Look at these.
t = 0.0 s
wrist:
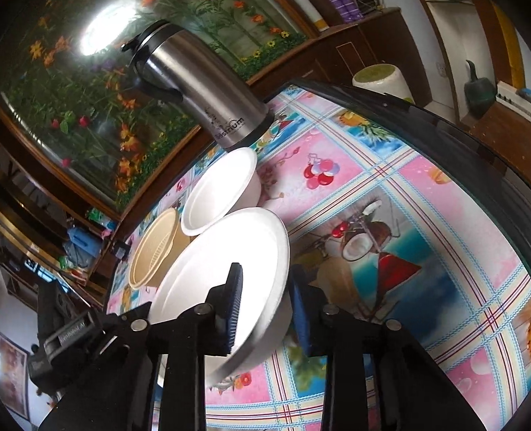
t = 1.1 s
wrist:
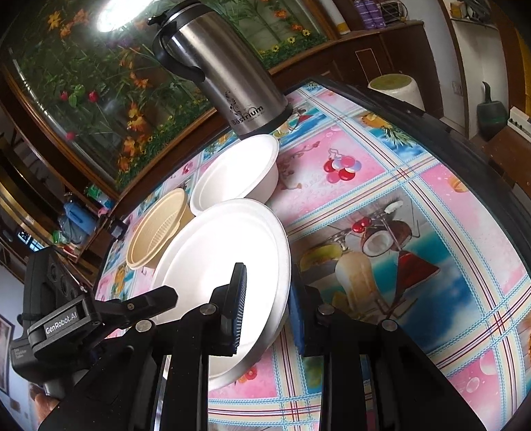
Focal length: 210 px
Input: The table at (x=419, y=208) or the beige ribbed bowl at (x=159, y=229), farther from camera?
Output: beige ribbed bowl
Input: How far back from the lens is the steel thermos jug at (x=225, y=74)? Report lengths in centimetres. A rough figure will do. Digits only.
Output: 29
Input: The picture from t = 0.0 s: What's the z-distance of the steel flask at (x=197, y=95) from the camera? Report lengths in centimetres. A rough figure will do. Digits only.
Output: 30
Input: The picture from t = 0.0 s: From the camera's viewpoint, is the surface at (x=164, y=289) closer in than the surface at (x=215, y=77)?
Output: yes
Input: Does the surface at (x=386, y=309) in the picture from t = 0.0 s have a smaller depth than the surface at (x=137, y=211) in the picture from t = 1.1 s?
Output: yes
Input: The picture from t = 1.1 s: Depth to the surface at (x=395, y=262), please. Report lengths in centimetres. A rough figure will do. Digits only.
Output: 13
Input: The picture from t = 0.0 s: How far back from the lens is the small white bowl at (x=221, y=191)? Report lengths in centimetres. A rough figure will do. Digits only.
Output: 30
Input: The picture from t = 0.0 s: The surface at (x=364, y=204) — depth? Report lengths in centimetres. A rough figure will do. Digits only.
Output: 16
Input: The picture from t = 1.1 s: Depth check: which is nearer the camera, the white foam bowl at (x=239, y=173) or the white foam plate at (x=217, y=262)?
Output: white foam plate
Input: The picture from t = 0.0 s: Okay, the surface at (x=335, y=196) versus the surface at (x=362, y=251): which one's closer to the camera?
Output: surface at (x=362, y=251)
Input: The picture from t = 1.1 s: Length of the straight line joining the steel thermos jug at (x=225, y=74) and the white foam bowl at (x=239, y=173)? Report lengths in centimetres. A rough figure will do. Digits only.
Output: 18
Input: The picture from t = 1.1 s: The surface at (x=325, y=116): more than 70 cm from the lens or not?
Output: no
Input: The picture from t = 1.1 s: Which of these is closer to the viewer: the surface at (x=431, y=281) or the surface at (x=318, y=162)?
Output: surface at (x=431, y=281)
